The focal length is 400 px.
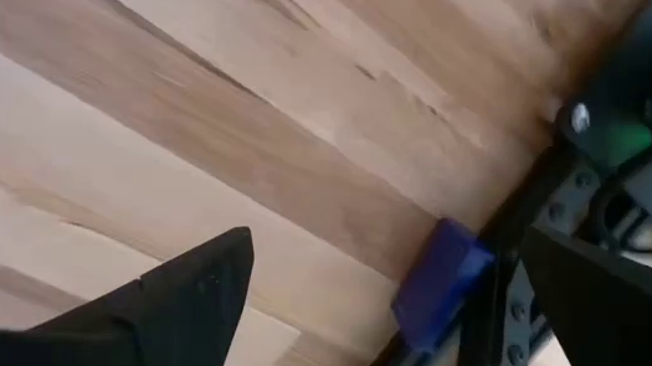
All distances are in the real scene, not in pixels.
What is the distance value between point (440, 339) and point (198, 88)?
16.7cm

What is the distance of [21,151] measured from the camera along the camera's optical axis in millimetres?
179

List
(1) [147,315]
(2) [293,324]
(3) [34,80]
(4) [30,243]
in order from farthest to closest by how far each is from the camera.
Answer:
(2) [293,324] > (4) [30,243] > (3) [34,80] > (1) [147,315]

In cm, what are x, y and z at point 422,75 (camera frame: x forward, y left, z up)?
(18.8, -4.7, 5.2)

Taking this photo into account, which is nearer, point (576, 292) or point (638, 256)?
point (576, 292)

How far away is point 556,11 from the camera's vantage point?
7.28 inches

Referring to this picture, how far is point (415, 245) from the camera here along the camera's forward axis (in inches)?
8.63

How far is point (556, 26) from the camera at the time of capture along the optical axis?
187mm

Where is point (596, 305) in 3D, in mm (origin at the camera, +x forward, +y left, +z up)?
(76, -54, -24)

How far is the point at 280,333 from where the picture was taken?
0.747 feet

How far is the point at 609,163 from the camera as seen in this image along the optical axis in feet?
0.604

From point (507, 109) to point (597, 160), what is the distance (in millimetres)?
50

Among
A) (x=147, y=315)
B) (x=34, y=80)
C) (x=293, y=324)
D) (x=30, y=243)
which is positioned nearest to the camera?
(x=147, y=315)

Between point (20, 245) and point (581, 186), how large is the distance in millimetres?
264

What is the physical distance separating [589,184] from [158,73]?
206 mm

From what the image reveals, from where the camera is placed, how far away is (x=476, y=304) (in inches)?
7.65

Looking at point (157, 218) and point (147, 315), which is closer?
point (147, 315)

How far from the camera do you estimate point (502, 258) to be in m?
0.194

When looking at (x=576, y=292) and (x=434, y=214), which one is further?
(x=434, y=214)

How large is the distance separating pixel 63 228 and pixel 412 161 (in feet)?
0.548

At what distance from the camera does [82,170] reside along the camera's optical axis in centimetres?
18.5

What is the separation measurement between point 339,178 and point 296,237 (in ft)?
0.126

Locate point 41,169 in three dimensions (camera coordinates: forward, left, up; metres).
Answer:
(0.182, 0.123, 0.006)
